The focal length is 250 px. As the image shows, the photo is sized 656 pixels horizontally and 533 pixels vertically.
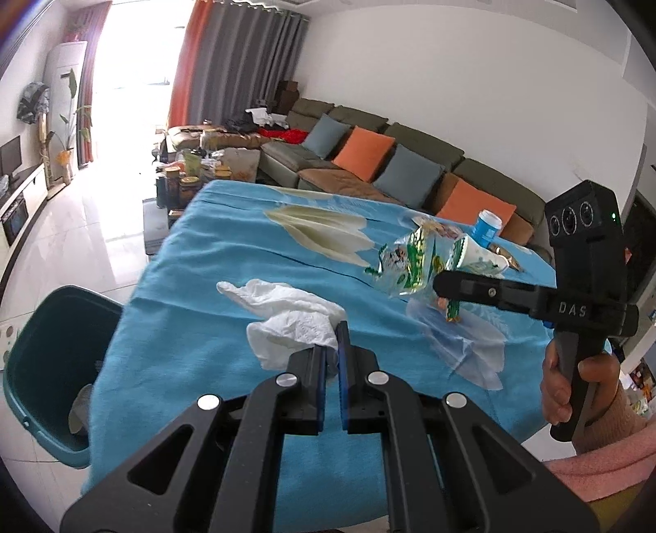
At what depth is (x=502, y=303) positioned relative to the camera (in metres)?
0.142

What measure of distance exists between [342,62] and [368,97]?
73.7 centimetres

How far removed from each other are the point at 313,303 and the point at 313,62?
12.255 feet

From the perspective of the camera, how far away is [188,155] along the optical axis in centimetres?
95.9

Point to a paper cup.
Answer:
(480, 256)

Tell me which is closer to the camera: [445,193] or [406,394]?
[406,394]

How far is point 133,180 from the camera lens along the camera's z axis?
1.835 metres

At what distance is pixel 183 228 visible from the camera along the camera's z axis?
258 mm

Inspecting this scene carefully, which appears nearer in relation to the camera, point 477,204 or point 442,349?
point 442,349

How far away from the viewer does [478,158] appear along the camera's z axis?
4.980 feet

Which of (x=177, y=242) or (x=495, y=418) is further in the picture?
(x=177, y=242)

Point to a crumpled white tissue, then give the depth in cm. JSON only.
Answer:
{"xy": [287, 316], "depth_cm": 12.2}

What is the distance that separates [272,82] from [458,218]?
323.6 cm

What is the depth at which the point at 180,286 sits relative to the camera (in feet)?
0.619

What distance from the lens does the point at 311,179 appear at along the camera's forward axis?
1.593 m

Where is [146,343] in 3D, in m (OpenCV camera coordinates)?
(-0.131, 0.055, 0.139)

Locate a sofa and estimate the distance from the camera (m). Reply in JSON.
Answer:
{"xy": [420, 145], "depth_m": 1.681}

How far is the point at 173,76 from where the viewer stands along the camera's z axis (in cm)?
201.1

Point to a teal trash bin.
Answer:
(53, 369)

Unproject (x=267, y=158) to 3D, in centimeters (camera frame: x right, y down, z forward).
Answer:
(-55.2, -94.1, 202.2)

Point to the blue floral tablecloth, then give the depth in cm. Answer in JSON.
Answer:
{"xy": [197, 287], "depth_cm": 19.5}

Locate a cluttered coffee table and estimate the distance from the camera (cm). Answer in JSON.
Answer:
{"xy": [193, 176], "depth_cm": 88.7}

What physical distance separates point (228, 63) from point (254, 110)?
38.58 inches
